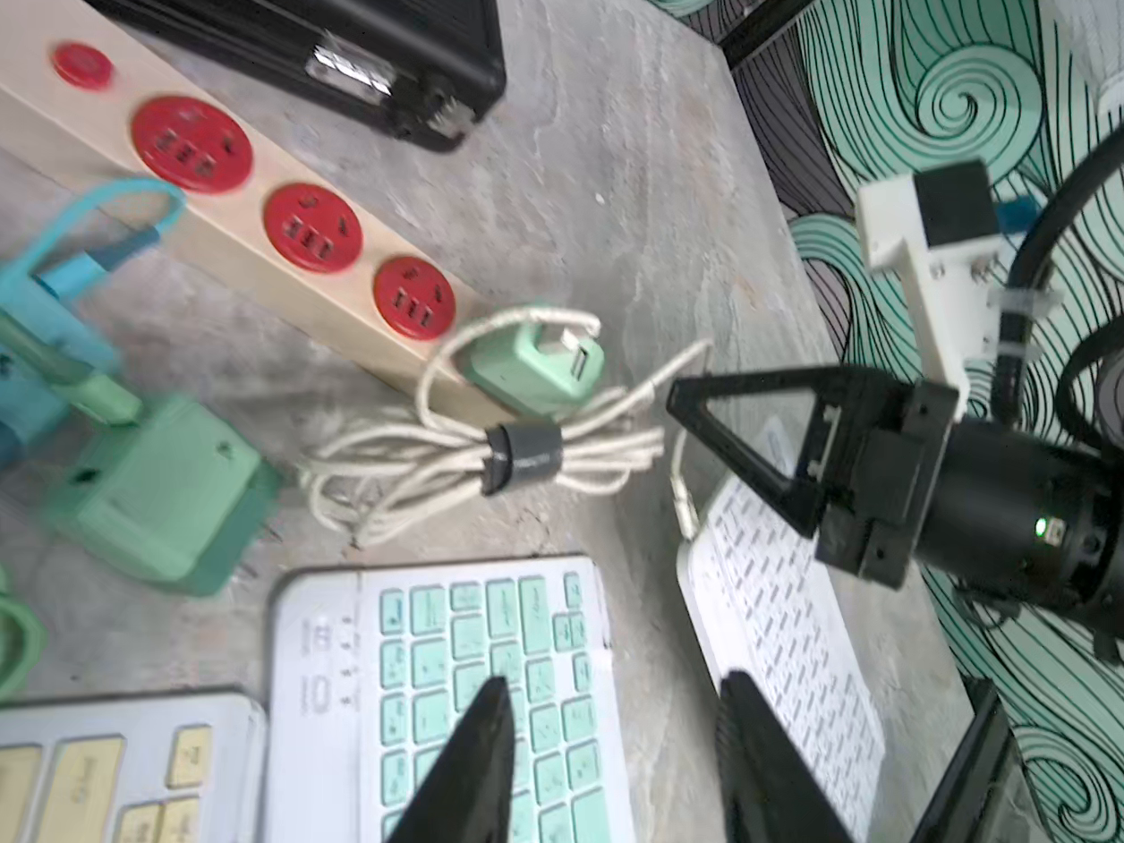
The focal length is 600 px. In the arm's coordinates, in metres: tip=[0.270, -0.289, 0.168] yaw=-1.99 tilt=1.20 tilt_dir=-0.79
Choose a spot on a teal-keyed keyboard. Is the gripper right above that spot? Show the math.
Teal-keyed keyboard: at (392, 642)
Going straight down, the gripper lands at: (283, 734)
Error right in the image ~ 0.031 m
Error up in the image ~ 0.029 m
Image right, in the arm's axes = (cos(yaw), sin(yaw)) = (cos(-1.99), sin(-1.99)) = (-0.407, -0.913)
Image up, in the arm's axes = (-sin(yaw), cos(yaw)) = (0.913, -0.407)
Move = error right * image right + error up * image up = 0.031 * (-0.407, -0.913) + 0.029 * (0.913, -0.407) = (0.014, -0.040) m
Target = tip + move = (0.270, -0.289) + (0.014, -0.040) = (0.284, -0.329) m
Length of the move = sqrt(0.014**2 + (-0.040)**2) = 0.042 m
Lined up (within 0.02 m)? 0.042 >= 0.02, so no
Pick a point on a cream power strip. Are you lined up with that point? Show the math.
Cream power strip: at (46, 82)
Going straight down, the gripper lands at: (283, 734)
Error right in the image ~ -0.126 m
Error up in the image ~ 0.160 m
Image right, in the arm's axes = (cos(yaw), sin(yaw)) = (cos(-1.99), sin(-1.99)) = (-0.407, -0.913)
Image up, in the arm's axes = (-sin(yaw), cos(yaw)) = (0.913, -0.407)
Move = error right * image right + error up * image up = -0.126 * (-0.407, -0.913) + 0.160 * (0.913, -0.407) = (0.197, 0.050) m
Target = tip + move = (0.270, -0.289) + (0.197, 0.050) = (0.467, -0.239) m
Length of the move = sqrt(0.197**2 + 0.050**2) = 0.203 m
Lined up (within 0.02 m)? 0.203 >= 0.02, so no
